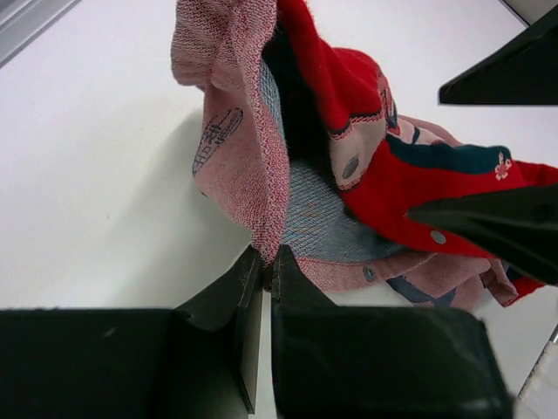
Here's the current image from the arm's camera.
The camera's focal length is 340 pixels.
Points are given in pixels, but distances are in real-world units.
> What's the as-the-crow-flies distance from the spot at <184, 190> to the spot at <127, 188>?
5.6 cm
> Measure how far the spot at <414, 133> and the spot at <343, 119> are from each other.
16.0 cm
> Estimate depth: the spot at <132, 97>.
36.1 cm
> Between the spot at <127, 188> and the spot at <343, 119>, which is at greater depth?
the spot at <127, 188>
